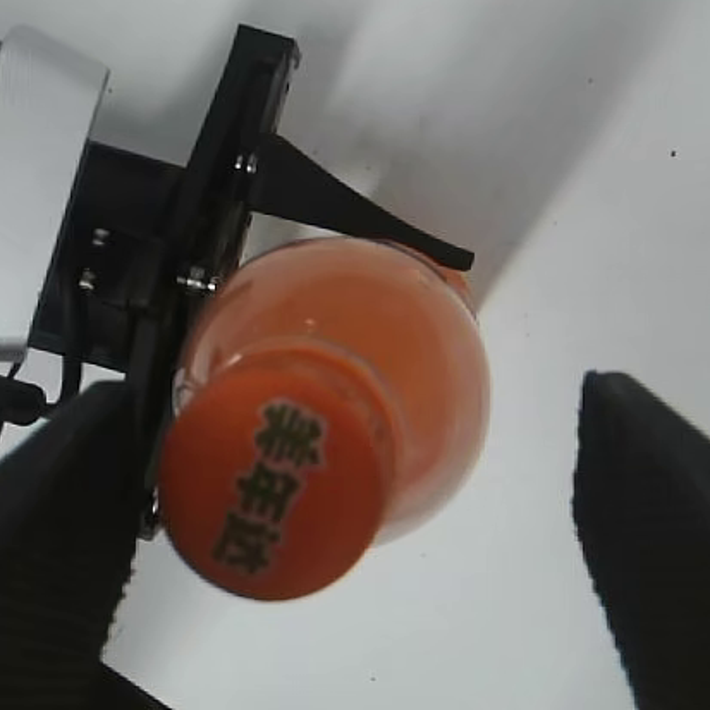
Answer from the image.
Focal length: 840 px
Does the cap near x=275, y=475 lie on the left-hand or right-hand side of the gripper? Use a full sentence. To center on the cap near x=275, y=475, the arm must translate left.
